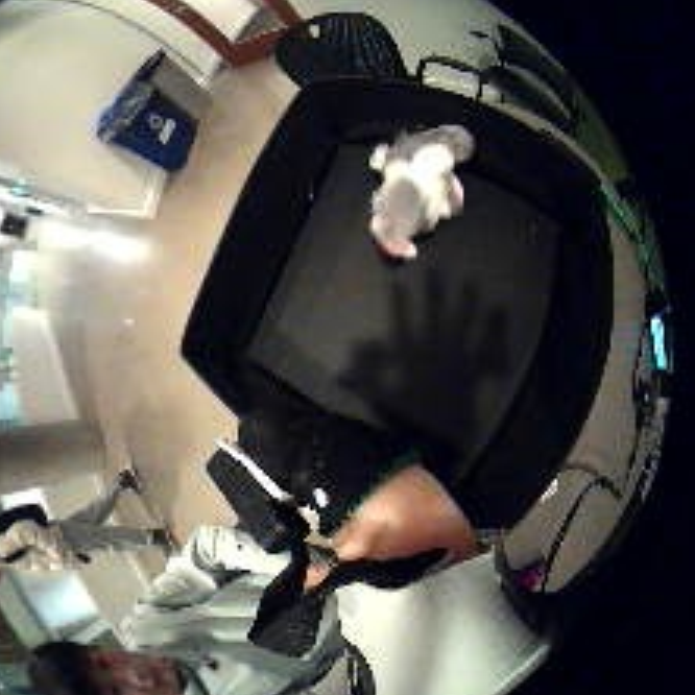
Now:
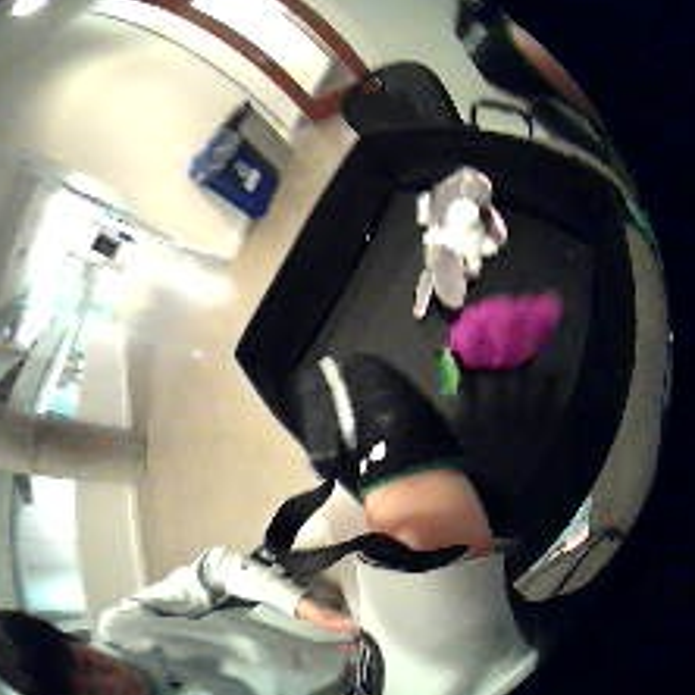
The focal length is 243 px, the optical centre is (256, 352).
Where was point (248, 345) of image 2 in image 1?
[187, 323]
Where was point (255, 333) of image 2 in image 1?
[191, 308]
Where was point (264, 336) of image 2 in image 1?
[202, 310]
